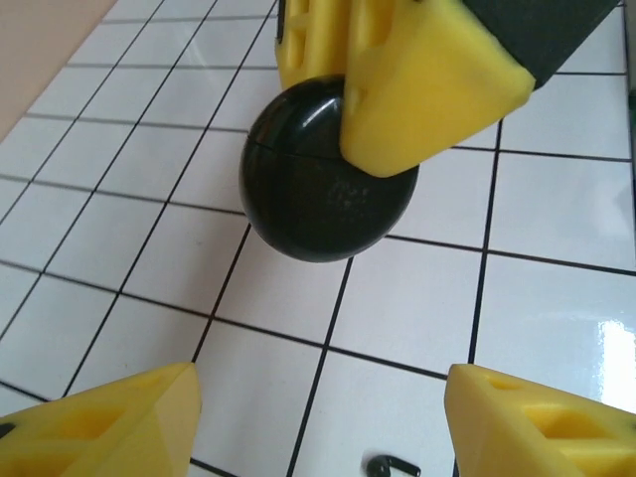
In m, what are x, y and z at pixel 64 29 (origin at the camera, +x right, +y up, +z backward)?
(-0.368, 0.309, -0.569)

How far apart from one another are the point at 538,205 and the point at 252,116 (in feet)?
0.964

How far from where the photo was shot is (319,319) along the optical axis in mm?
303

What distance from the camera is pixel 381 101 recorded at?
0.252 feet

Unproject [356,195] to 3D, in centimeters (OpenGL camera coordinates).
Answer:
(1.0, 1.1, -9.6)

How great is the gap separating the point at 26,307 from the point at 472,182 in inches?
16.78

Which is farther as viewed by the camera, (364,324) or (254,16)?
(254,16)

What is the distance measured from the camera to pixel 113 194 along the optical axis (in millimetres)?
420

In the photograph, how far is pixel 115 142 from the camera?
462 mm

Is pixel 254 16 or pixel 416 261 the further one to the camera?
pixel 254 16

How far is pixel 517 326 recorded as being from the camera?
0.269 meters

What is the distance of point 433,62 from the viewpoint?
70 mm

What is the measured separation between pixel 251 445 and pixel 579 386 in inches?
8.55

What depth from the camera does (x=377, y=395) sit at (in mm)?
267

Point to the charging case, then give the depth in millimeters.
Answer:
[318, 189], 93 millimeters

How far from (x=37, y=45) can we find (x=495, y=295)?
0.652 metres

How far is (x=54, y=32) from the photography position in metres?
0.556

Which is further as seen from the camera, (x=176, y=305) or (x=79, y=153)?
(x=79, y=153)
